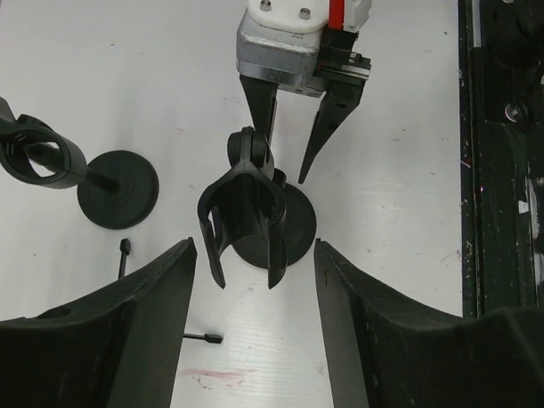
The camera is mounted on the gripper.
If you measured straight from the surface at (351, 228) to the surface at (37, 150) with a ruler, what would you get?
[A] 35.3 centimeters [B] 57.2 centimeters [C] 21.8 centimeters
Answer: A
Could you estimate how far the surface at (344, 238) is from the camera?
[A] 45.3 centimeters [B] 137.9 centimeters [C] 79.1 centimeters [D] 240.5 centimeters
Answer: A
How far is the surface at (191, 113) from me, looking through this camera?
[A] 49.5 centimeters [B] 100.8 centimeters
Answer: A
How much more remote from the camera is the surface at (499, 102) than the surface at (102, 361)?
[A] 79.0 centimeters [B] 40.9 centimeters
Answer: B
Say the depth of the surface at (37, 150).
[A] 6.5 centimeters [B] 14.0 centimeters [C] 29.8 centimeters
Answer: C
Let me know the depth of the surface at (351, 228).
[A] 26.0 centimeters [B] 14.9 centimeters [C] 45.5 centimeters
Answer: C
Less than 20 centimeters between the lens and the surface at (91, 123)?
[A] No [B] Yes
Answer: A
